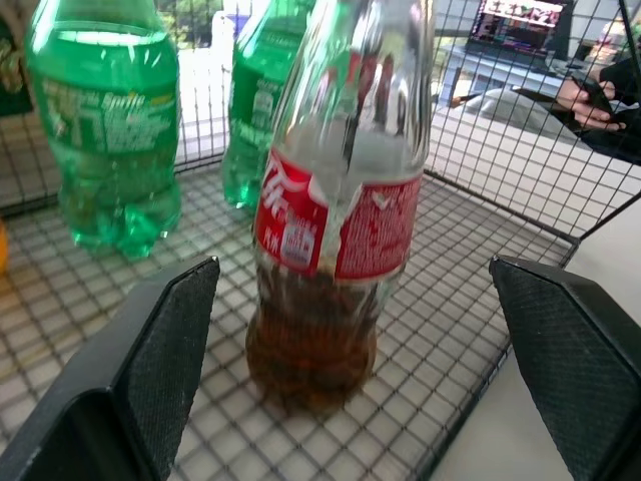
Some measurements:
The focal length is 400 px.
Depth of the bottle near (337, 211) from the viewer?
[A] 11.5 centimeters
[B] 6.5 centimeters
[A] 11.5 centimeters
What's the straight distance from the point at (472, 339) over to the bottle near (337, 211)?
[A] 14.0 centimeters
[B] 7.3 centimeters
[A] 14.0 centimeters
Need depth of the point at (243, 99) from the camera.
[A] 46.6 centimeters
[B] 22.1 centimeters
[B] 22.1 centimeters
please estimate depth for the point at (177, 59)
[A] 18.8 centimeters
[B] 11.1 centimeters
[A] 18.8 centimeters
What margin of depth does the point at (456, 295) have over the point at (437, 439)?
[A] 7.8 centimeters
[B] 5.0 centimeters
[A] 7.8 centimeters
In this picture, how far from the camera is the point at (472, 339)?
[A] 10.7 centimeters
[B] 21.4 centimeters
[B] 21.4 centimeters
